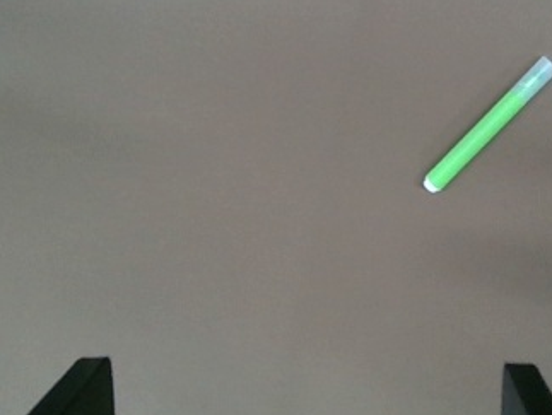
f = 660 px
* **the point at (192, 40) z distance from camera:** 50.9 centimetres
* **depth at the point at (21, 212):** 60.1 centimetres
* **the point at (481, 318) distance to camera:** 54.1 centimetres
* **sensor-to-point at (57, 267) distance:** 61.3 centimetres
* **measured depth of the point at (262, 306):** 58.3 centimetres
* **the point at (272, 214) camera depth:** 54.8 centimetres
